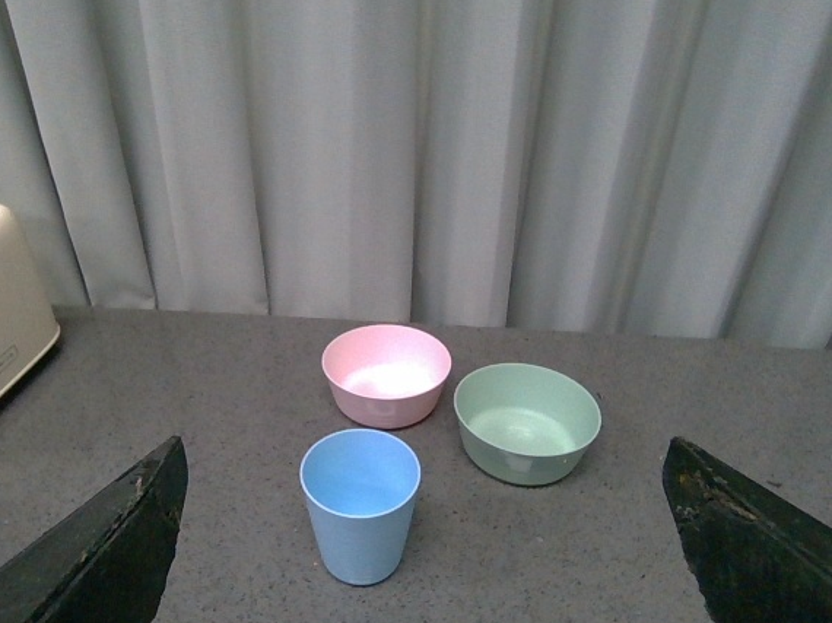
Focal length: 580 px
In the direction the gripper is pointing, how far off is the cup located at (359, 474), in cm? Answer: 23
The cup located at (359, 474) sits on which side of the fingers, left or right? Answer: left
